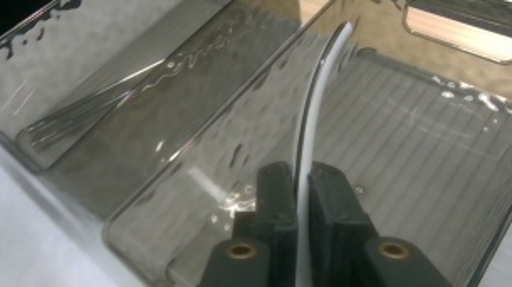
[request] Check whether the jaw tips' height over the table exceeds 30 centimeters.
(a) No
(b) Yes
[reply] (a)
